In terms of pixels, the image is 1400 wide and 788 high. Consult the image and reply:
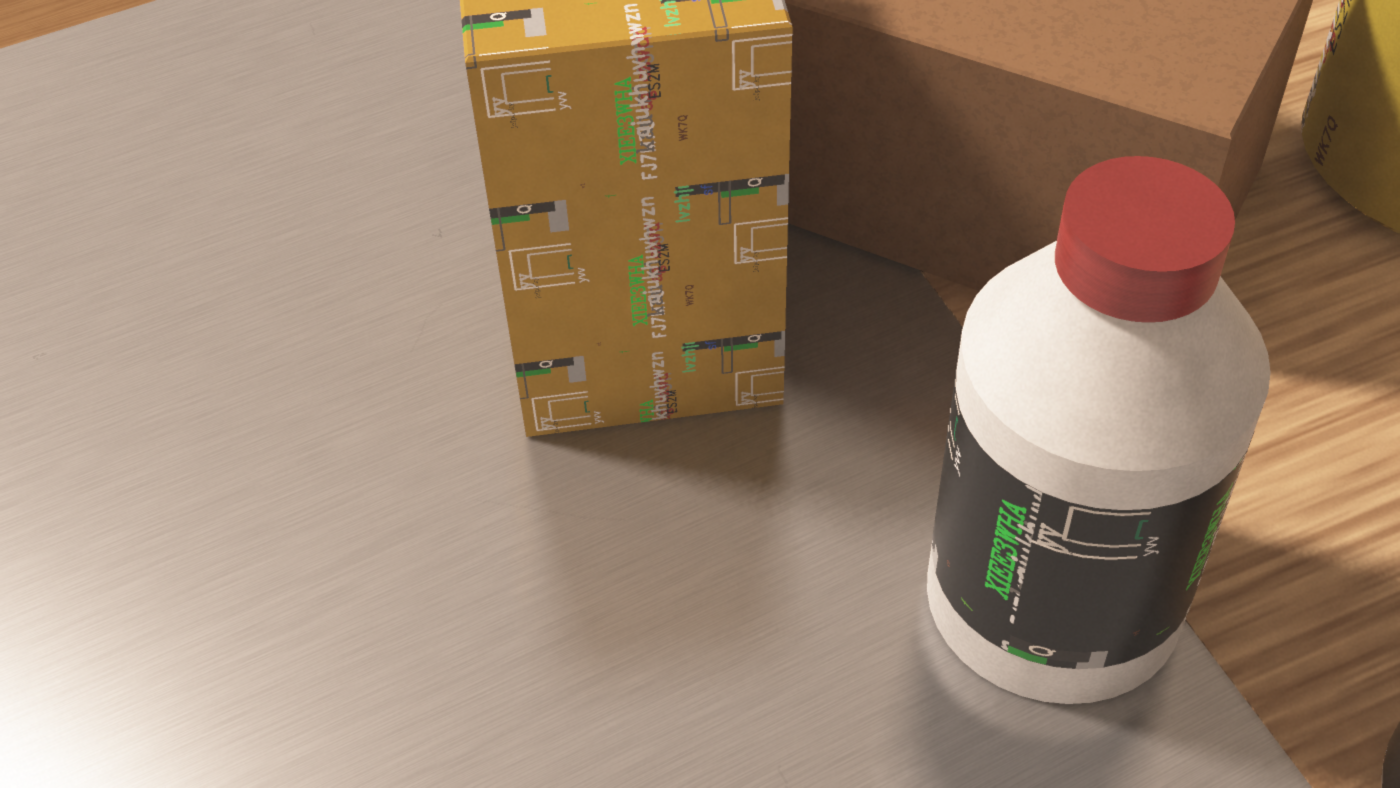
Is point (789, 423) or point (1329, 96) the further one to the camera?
point (1329, 96)

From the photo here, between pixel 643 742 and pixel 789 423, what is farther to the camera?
pixel 789 423

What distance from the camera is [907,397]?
1.415 ft

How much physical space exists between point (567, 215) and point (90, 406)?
0.15 m

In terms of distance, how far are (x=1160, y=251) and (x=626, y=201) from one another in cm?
12.5

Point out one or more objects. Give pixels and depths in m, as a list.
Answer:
- box [636,201]: 0.369 m

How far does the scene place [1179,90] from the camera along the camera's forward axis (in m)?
0.39

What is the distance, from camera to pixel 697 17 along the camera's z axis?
340 mm

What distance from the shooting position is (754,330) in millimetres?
407

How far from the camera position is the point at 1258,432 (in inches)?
16.55

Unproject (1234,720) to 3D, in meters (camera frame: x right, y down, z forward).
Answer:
(0.119, 0.072, 0.368)

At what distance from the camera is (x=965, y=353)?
32.6 cm

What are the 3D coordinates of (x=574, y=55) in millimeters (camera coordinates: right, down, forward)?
(-25, -69, 336)

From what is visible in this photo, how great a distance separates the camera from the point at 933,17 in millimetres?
410

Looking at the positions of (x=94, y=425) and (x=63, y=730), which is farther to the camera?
(x=94, y=425)

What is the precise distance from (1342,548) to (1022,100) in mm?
132

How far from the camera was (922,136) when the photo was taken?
16.72 inches

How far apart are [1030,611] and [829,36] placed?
156 millimetres
